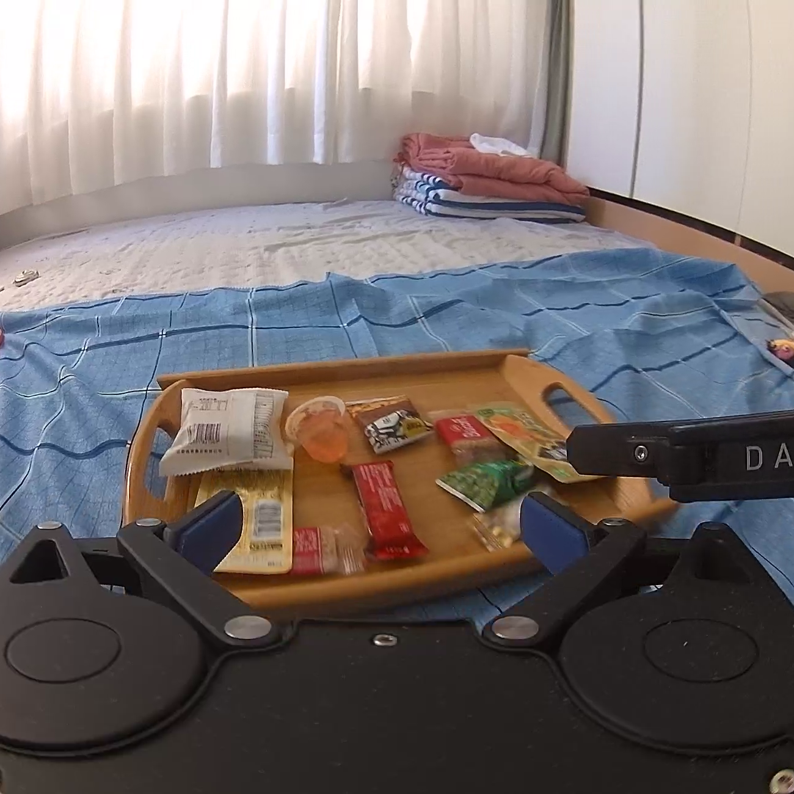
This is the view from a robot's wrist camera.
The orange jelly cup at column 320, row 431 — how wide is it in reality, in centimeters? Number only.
4.6
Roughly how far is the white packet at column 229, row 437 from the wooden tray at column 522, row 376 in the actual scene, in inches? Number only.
11.1
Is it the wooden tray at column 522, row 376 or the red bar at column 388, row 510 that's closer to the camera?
red bar
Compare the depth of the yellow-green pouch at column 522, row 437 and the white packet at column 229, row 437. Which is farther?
yellow-green pouch
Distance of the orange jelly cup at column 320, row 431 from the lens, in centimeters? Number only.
32.3
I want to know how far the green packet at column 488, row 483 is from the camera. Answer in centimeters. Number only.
28.7
